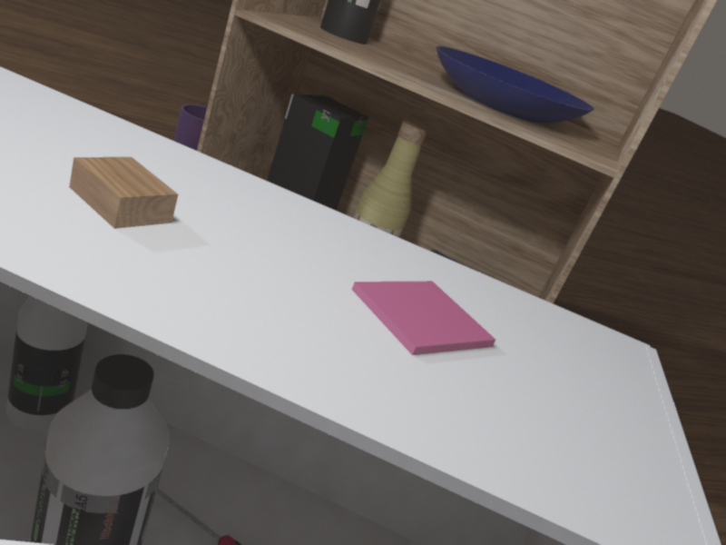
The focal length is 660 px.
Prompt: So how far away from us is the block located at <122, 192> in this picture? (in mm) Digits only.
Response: 316

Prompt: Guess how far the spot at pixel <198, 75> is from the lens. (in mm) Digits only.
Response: 1543

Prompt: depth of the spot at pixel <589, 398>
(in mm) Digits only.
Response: 329

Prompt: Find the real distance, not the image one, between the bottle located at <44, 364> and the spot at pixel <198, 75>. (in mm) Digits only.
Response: 1217

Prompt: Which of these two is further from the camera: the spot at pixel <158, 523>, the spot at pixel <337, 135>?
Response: spot at pixel <337, 135>

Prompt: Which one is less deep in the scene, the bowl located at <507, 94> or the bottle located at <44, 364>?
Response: bottle

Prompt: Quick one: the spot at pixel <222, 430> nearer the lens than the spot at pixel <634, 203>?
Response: yes

